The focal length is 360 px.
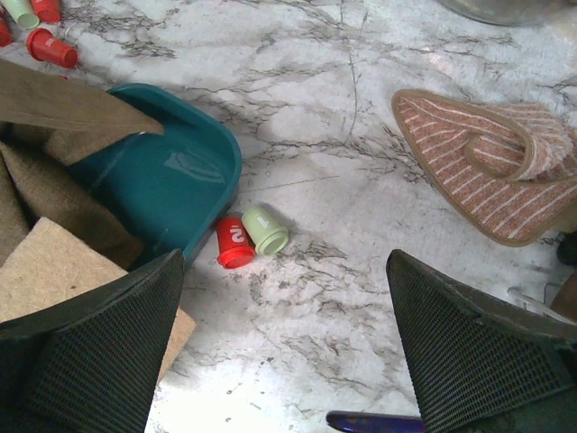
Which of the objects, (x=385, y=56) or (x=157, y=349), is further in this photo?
(x=385, y=56)

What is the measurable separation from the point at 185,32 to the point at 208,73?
68 mm

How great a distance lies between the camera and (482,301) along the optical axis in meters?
0.090

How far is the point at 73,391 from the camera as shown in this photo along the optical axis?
73 mm

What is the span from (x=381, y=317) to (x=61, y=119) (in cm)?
32.4

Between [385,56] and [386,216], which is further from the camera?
[385,56]

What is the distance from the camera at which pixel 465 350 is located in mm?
83

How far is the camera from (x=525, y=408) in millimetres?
65

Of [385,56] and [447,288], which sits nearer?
[447,288]

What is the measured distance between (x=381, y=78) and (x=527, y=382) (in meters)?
0.404

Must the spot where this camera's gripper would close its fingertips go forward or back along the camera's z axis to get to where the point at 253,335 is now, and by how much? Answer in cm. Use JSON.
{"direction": "forward", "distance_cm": 19.1}

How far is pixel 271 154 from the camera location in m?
0.388

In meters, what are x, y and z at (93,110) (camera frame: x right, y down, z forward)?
(-0.166, -0.091, 0.296)

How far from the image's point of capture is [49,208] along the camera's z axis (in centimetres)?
30.4

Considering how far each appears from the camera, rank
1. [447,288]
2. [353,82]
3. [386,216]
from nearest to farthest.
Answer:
[447,288] → [386,216] → [353,82]

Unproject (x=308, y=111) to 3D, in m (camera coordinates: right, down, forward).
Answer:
(0.021, -0.122, 0.402)

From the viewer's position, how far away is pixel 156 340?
11.8 cm

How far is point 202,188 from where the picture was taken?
37.6cm

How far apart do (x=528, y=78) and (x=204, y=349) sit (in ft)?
1.532

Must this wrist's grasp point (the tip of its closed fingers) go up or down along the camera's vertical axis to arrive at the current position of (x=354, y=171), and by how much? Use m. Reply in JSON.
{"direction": "up", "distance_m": 0.068}

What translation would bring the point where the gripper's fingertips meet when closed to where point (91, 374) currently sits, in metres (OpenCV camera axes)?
(-0.040, 0.018, -0.069)

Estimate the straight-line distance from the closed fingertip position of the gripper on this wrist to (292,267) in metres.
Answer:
0.209

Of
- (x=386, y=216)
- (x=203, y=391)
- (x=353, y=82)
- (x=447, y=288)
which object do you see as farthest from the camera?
(x=353, y=82)

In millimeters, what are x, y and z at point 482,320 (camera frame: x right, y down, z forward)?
(42, 22, 77)

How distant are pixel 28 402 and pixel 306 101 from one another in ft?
1.267

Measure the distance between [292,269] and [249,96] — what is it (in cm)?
20.5

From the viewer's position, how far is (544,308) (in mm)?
314
